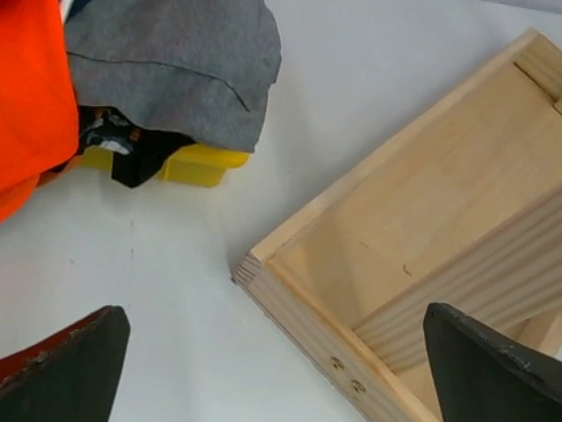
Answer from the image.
Q: Point to the yellow bin.
A: (194,165)
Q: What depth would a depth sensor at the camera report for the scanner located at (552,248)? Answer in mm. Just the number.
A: No scanner visible.
Q: Tell me how far into the scene the point at (560,140) sits, measured from the camera. Answer in mm. Just the number.
A: 686
Q: Can you tell how far the point at (472,195) is from the camera? Answer in mm. Just the number.
A: 575
